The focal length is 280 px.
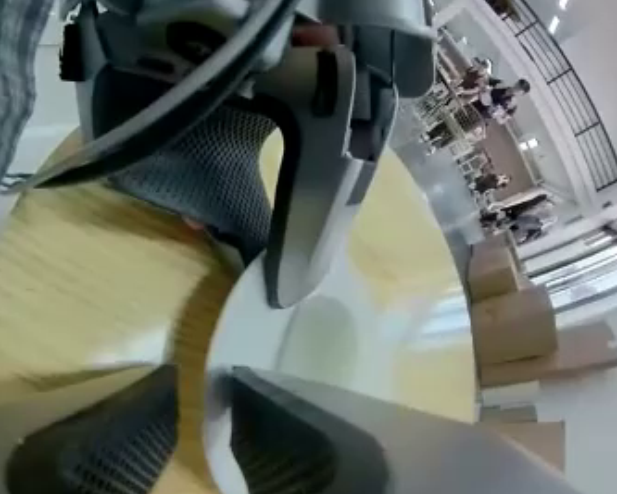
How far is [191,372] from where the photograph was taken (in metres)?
0.10

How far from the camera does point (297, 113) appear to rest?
4.45 inches

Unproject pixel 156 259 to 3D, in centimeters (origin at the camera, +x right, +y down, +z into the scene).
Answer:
(-6.5, 0.6, 10.9)

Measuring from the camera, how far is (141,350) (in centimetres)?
9.4

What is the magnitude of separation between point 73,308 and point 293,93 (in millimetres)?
123

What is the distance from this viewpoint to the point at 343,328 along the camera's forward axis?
168 millimetres

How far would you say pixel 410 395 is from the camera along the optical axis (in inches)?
10.24

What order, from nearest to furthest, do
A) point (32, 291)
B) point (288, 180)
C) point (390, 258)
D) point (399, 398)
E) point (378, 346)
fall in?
point (32, 291)
point (288, 180)
point (378, 346)
point (399, 398)
point (390, 258)

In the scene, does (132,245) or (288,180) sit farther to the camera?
(288,180)

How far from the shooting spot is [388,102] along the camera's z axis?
0.13 metres

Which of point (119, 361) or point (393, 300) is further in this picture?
point (393, 300)

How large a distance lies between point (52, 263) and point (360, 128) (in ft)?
0.48

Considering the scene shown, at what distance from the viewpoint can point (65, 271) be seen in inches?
3.06

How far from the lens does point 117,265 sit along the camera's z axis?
0.10 m

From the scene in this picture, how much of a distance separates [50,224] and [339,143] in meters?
0.12

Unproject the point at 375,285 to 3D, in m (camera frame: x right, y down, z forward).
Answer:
(0.058, 0.033, 0.255)

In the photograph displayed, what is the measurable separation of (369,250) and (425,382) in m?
0.15

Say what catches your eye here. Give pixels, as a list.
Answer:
- plate (327, 343)
